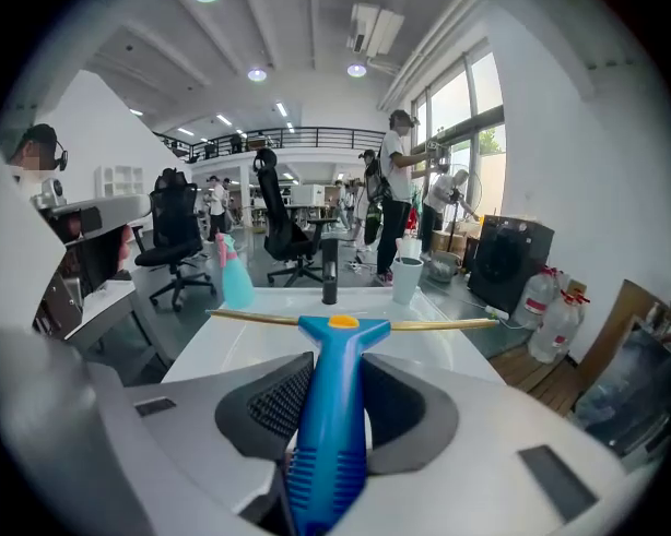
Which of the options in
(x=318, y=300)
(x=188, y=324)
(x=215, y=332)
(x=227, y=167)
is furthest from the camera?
(x=227, y=167)

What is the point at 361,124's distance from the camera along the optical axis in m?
4.95

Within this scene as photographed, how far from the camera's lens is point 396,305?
0.46 meters

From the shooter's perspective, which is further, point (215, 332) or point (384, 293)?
point (384, 293)

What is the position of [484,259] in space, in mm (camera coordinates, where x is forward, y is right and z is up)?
(1416, 1604, 104)

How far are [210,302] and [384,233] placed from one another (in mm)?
1794

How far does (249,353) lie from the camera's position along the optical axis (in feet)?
0.95

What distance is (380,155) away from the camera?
129.8 centimetres

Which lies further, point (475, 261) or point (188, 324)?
point (475, 261)

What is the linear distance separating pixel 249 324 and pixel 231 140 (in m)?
7.69

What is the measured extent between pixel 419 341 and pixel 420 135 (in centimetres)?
601.5

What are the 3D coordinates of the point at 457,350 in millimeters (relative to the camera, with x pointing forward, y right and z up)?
(291, 269, -183)

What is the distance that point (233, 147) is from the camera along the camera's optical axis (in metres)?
4.94

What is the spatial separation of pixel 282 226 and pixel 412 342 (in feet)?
3.73

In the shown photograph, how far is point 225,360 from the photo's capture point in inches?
10.39

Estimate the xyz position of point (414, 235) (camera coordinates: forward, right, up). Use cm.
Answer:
(460.0, 235.4, 98.6)

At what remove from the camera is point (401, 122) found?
1169mm

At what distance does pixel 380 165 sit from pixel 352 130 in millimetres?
5482

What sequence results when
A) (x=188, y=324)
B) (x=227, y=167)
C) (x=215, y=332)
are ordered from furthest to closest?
(x=227, y=167) > (x=188, y=324) > (x=215, y=332)

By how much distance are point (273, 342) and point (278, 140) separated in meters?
7.12

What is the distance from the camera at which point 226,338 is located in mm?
314

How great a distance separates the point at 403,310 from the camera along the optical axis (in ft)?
1.43

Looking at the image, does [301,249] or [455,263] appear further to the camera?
[455,263]
